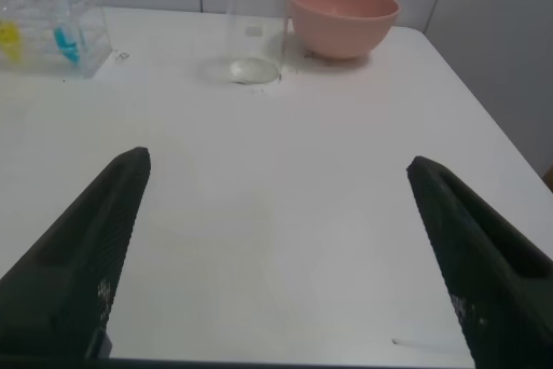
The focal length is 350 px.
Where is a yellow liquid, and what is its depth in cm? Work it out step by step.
Position in the image: (4, 28)
Endpoints: (1, 21), (15, 62)
Span in pixels = sqrt((15 - 1)^2 + (62 - 21)^2) = 43 px
Real span ≈ 4.9 cm
Depth = focal length * real span / span in pixels = 350 * 4.9 / 43 = 39.9 cm
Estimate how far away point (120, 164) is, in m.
0.108
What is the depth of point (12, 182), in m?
0.296
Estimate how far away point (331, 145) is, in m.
0.356
